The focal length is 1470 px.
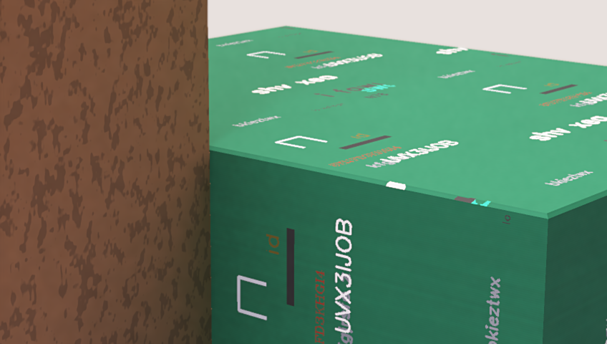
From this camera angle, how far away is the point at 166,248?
316mm

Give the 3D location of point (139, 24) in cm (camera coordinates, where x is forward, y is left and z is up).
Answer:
(29.4, 3.3, 3.0)

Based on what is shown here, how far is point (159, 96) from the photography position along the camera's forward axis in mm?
306

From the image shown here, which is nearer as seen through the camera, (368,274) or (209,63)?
(368,274)

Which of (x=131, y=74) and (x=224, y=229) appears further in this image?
(x=224, y=229)

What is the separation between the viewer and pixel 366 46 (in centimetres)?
47.5

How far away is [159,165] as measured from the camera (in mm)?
309

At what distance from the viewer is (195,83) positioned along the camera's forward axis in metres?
0.324

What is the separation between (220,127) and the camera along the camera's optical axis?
35.5 cm

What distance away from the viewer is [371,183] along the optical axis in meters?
0.306

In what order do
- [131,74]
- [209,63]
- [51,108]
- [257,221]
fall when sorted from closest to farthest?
[51,108]
[131,74]
[257,221]
[209,63]

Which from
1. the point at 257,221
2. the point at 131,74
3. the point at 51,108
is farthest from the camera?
the point at 257,221

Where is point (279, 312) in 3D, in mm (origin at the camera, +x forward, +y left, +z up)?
(330, 5, -32)

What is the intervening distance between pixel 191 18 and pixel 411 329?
0.269 ft

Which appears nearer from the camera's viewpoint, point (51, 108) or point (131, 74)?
point (51, 108)

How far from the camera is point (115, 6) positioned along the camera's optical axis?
0.283m

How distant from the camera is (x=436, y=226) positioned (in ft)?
0.976

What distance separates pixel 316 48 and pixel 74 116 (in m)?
0.209

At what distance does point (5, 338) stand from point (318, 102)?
0.152 m

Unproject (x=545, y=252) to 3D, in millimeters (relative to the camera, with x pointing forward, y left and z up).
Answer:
(282, -46, -15)

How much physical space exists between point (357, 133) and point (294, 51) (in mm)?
121

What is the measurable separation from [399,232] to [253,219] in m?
0.041

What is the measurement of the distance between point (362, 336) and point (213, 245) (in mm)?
45
